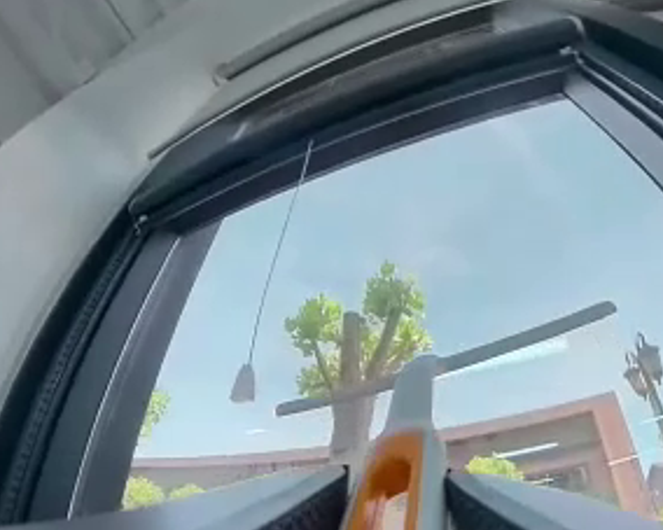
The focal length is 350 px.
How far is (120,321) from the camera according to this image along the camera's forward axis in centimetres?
56.5

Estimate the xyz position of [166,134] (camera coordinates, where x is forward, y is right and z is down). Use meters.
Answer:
(0.888, -0.433, -0.339)

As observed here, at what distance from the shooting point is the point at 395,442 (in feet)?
0.337

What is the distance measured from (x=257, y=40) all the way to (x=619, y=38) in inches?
43.61

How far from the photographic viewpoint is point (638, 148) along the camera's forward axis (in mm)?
281

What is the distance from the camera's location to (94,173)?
2.202 ft

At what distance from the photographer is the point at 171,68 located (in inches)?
37.46

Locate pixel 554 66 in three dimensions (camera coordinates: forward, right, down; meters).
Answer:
(0.387, 0.289, -0.281)

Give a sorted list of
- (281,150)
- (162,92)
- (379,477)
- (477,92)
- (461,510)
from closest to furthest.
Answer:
(461,510), (379,477), (477,92), (281,150), (162,92)

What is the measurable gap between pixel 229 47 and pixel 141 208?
789 mm

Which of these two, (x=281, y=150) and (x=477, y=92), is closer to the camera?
(x=477, y=92)

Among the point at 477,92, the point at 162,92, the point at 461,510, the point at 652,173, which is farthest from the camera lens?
the point at 162,92

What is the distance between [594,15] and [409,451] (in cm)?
59.2

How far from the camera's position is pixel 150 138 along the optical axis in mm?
833

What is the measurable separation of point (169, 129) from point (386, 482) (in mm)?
1011

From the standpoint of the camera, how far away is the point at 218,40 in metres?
1.141

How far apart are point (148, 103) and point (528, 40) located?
0.861 meters

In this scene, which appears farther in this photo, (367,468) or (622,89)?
(622,89)

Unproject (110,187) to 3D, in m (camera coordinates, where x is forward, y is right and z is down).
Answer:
(0.701, -0.462, -0.163)

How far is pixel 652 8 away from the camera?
2.359 ft

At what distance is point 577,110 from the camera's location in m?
0.409

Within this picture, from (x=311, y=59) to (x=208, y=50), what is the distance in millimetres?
754
